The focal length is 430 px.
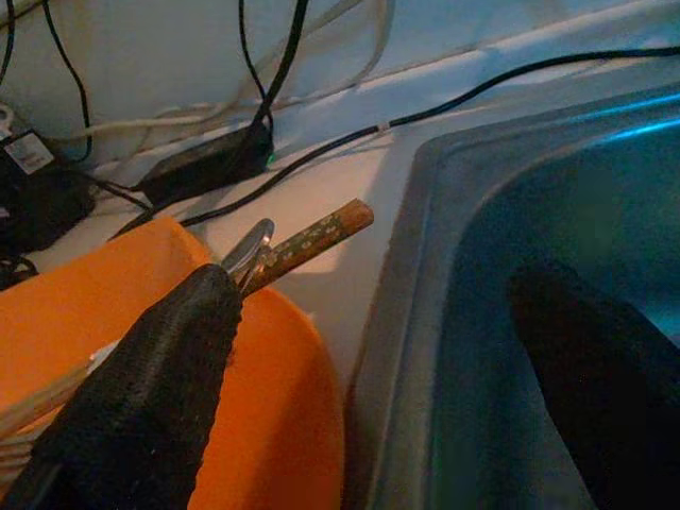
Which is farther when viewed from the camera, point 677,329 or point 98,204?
point 98,204

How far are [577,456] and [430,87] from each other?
12.89 inches

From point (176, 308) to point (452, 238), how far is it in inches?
7.09

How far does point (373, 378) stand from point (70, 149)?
491 mm

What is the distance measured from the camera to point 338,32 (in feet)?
1.128

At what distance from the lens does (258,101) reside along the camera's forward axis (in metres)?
0.392

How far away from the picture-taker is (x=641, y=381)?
6.2 centimetres

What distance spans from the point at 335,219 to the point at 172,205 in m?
0.332

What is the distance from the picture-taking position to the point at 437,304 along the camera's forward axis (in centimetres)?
20.1

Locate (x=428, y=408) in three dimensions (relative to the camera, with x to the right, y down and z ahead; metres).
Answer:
(0.033, 0.059, 0.162)

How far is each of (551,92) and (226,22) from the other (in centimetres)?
26.1

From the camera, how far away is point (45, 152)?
1.551 ft

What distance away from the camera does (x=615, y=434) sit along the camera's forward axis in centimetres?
6.7

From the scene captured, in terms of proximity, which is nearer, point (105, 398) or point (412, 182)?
point (105, 398)

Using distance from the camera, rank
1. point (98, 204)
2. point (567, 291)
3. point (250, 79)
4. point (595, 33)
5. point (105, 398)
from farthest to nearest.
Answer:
1. point (98, 204)
2. point (250, 79)
3. point (595, 33)
4. point (567, 291)
5. point (105, 398)

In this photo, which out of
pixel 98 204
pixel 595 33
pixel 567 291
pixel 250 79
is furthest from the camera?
pixel 98 204

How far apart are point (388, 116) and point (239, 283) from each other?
0.939ft

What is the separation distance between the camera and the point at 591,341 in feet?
0.235

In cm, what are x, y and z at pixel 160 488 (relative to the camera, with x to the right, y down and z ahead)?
(-2.7, 3.5, 6.4)

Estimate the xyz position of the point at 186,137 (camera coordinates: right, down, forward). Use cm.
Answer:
(-16.0, -12.0, 44.4)

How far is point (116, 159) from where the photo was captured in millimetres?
492

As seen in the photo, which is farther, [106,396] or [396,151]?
[396,151]

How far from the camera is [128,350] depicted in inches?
2.72
